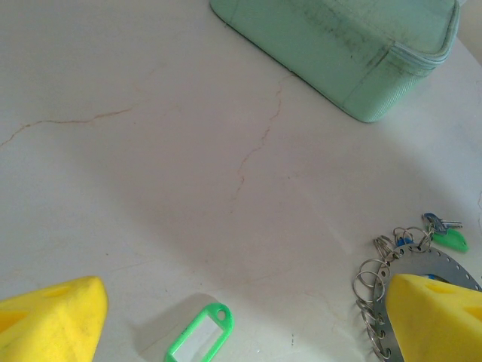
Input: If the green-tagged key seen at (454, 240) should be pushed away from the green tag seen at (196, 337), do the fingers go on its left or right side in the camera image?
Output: Left.
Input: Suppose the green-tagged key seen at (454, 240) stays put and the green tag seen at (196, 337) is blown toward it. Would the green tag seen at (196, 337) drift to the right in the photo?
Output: Yes.
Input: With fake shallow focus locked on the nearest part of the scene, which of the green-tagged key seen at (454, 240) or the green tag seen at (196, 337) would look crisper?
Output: The green tag.
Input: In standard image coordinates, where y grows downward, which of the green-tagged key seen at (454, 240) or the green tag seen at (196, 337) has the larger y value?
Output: The green tag.
